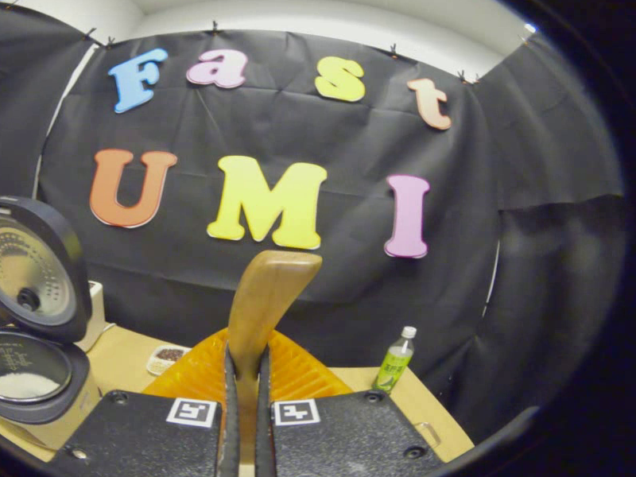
**Question:** Find the depth of pixel (362, 345).
**Answer:** I'd say 815 mm.

**Question:** What's the depth to the wooden spoon located at (266, 296)?
**Answer:** The wooden spoon located at (266, 296) sits about 90 mm away.

**Question:** depth check: pixel (246, 243) vs pixel (389, 383), which is farther
**Answer:** Pixel (246, 243).

**Question:** Quick sanity check: pixel (207, 275) more than 440 mm out from the camera?
**Answer:** Yes

**Question:** How far is pixel (122, 87) from where the picture was taken?
**Answer:** Roughly 588 mm.

**Question:** Measure how far the wooden spoon located at (266, 296) and pixel (389, 383) are from each other.
**Answer:** Close to 567 mm.

